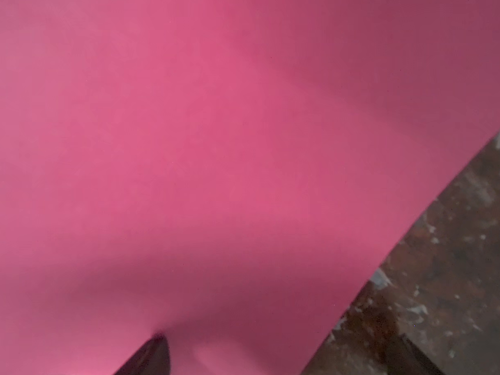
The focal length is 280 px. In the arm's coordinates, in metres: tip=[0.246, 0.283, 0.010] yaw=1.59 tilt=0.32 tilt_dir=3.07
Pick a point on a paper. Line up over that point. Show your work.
Paper: pixel (179, 133)
Spot straight below the gripper: (276, 348)
Gap right in the picture ≈ -0.030 m
Gap up in the picture ≈ 0.069 m
Picture right, in the arm's axes = (cos(yaw), sin(yaw)) = (cos(1.59), sin(1.59)) = (-0.019, 1.000)
Picture up, in the arm's axes = (-sin(yaw), cos(yaw)) = (-1.000, -0.019)
Move = gap right × picture right + gap up × picture up = -0.030 × (-0.019, 1.000) + 0.069 × (-1.000, -0.019) = (-0.068, -0.031) m
Goal = tip + move = (0.246, 0.283) + (-0.068, -0.031) = (0.178, 0.252) m
Length of the move = √((-0.068)² + (-0.031)²) = 0.075 m
Lined up already (within 0.02 m)? 0.075 ≥ 0.02, so no
